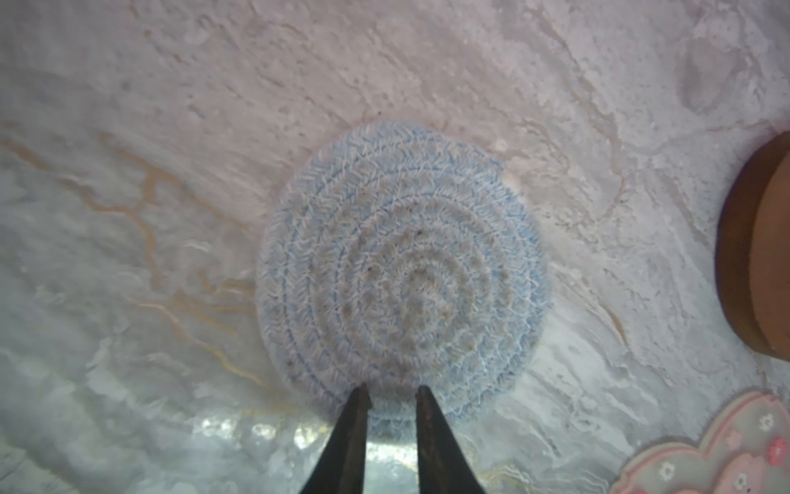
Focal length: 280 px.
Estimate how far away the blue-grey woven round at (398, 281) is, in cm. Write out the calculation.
Actual span ≈ 11.1 cm
Edge pixels: (267, 226), (536, 339)
Apparent span = √((536 - 267)² + (339 - 226)²) = 292 px
Distance from the camera = focal length × actual span / apparent span = 280 × 11.1 / 292 = 10.6 cm
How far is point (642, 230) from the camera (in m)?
0.122
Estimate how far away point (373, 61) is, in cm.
9.4
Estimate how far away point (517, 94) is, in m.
0.105
